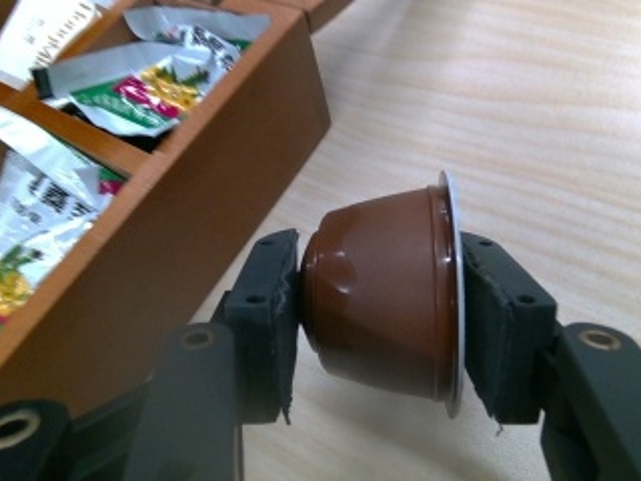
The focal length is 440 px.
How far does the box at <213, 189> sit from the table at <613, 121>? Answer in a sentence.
Measured in 3D, the distance from the table at <613, 121> to the box at <213, 189> is 141 millimeters.
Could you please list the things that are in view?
A brown capsule, black gripper fingers, a brown compartmented box, shiny packets and a light wood-grain table.
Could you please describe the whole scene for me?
A black two-fingered gripper is holding a brown capsule with a silvery rim above a light wood-grain surface. To the left is a brown box with compartments, which hold shiny printed packets.
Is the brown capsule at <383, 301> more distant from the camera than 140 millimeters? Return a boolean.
false
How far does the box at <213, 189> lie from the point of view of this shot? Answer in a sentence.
The image puts the box at <213, 189> at a depth of 131 millimeters.
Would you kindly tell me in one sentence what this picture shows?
The picture shows a gripper holding a brown capsule beside a compartmented brown box of small packets.
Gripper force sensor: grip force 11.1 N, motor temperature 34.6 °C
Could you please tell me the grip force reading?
It is 11.1 N.
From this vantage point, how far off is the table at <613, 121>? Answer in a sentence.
The z-distance from the camera to the table at <613, 121> is 151 millimeters.
